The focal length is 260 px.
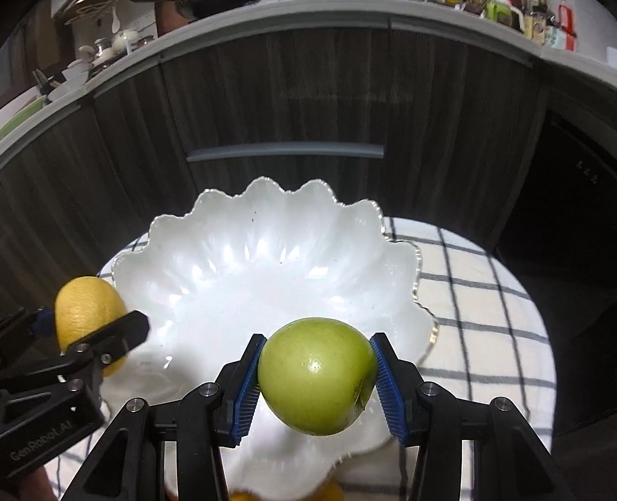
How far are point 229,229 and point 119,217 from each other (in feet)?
3.02

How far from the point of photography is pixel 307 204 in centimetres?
26.9

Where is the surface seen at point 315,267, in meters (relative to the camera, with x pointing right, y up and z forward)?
(0.007, -0.017, 0.261)

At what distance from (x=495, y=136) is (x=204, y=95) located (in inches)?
30.18

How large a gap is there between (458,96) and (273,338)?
64.8cm

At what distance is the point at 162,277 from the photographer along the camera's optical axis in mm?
249

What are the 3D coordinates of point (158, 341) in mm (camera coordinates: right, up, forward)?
(-149, -86, 215)

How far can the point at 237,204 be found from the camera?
283 millimetres

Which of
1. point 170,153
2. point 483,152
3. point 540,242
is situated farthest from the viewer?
point 170,153

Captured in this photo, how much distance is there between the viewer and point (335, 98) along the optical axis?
0.55 meters

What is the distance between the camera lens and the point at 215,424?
0.190 feet

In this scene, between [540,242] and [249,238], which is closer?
[249,238]

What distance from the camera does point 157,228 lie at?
0.25m

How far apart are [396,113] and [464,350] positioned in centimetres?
54.8

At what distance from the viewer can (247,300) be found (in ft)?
0.82

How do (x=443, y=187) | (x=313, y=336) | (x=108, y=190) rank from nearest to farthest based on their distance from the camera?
(x=313, y=336)
(x=443, y=187)
(x=108, y=190)

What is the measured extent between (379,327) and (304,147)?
1.879ft

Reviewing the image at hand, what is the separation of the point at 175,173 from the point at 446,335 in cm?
88.9

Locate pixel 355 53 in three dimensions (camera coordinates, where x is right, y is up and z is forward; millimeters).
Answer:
(98, 444, 453)

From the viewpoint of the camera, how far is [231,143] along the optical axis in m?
0.69

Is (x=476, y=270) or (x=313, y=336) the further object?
(x=476, y=270)

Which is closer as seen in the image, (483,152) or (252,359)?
(252,359)

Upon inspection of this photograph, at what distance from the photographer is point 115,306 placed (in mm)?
114
